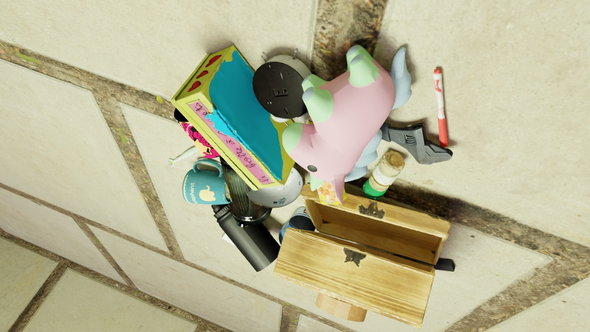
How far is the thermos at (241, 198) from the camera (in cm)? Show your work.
Opposite edges: (219, 158), (271, 211)
Actual size across the line of sight ≈ 16.2 cm
Size in the image = sqrt((271 - 219)^2 + (211 - 158)^2) = 74 px
Focal length ≈ 420 px
Depth = focal length * actual size / size in the image = 420 * 16.2 / 74 = 91.9 cm
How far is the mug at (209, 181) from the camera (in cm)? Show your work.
Opposite edges: (182, 184), (226, 184)
Actual size across the line of sight ≈ 10.3 cm
Size in the image = 226 - 182 = 44 px
Depth = focal length * actual size / size in the image = 420 * 10.3 / 44 = 98.3 cm
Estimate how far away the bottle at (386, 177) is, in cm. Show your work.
Opposite edges: (399, 152), (367, 197)
Actual size across the line of sight ≈ 9.7 cm
Size in the image = sqrt((399 - 367)^2 + (197 - 152)^2) = 55 px
Depth = focal length * actual size / size in the image = 420 * 9.7 / 55 = 74.1 cm
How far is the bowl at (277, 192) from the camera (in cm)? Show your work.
Opposite edges: (249, 199), (302, 179)
Actual size across the line of sight ≈ 11.2 cm
Size in the image = sqrt((302 - 249)^2 + (199 - 179)^2) = 57 px
Depth = focal length * actual size / size in the image = 420 * 11.2 / 57 = 82.5 cm
